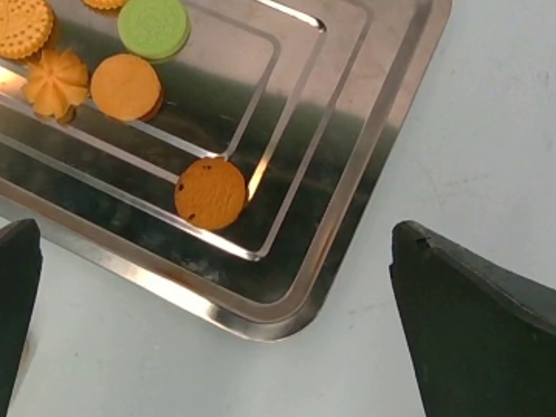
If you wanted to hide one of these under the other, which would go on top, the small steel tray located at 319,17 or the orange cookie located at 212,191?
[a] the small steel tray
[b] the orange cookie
a
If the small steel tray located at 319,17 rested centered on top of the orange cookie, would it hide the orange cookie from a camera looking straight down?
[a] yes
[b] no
a
